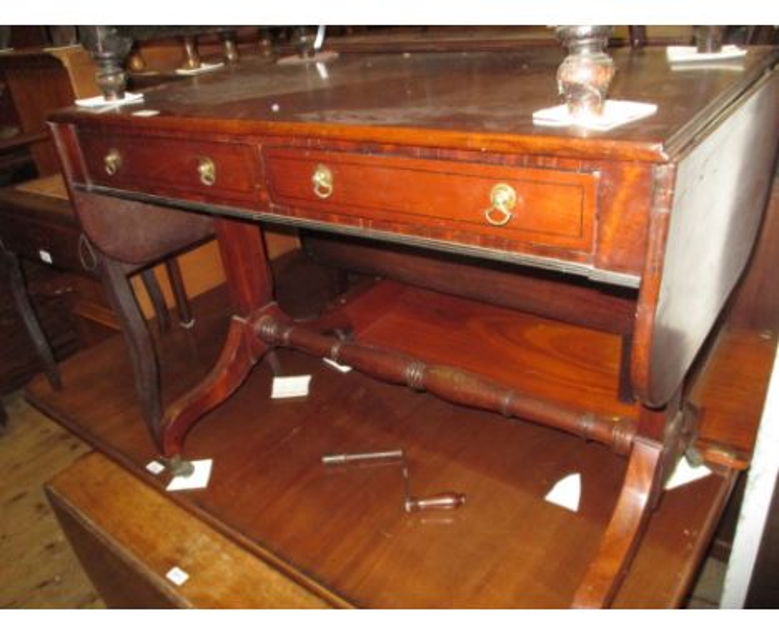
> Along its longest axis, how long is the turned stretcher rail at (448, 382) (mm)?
616 millimetres.
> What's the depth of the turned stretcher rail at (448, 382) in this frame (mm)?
1380 millimetres.
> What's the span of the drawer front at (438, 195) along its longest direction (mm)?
367 millimetres.
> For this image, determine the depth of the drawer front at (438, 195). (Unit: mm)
986 millimetres.
